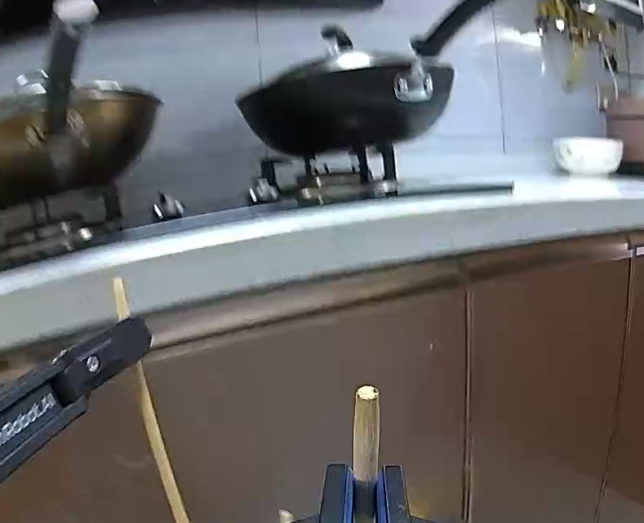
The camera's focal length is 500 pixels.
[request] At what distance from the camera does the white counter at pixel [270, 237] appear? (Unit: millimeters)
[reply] 391 mm
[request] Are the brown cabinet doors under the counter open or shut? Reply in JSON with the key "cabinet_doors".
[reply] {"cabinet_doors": "shut"}
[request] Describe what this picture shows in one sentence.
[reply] A gripper holding a wooden stick is in front of a kitchen counter with brown cabinets below and two pans on a gas stove above.
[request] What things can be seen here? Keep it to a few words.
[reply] Pans, stove, counter, cabinets, bowl, wooden sticks, gripper
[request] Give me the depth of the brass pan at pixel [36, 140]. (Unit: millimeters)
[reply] 466 mm
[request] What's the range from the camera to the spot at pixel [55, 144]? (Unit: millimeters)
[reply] 481 mm
